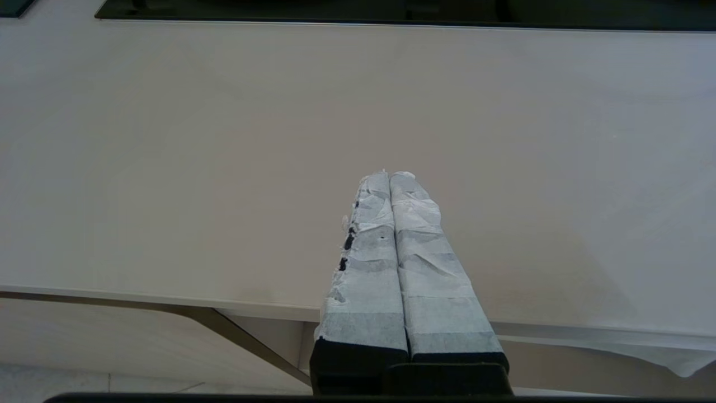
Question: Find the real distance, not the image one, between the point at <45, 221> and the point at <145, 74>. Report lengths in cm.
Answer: I'd say 15.2 cm.

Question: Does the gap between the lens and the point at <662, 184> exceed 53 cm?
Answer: no

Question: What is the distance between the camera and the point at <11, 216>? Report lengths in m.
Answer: Close to 0.244 m.

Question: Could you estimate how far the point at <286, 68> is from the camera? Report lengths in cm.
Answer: 32.3 cm from the camera.

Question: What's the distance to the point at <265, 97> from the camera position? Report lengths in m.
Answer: Maybe 0.304 m.

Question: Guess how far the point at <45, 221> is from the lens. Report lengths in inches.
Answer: That's 9.5 in.

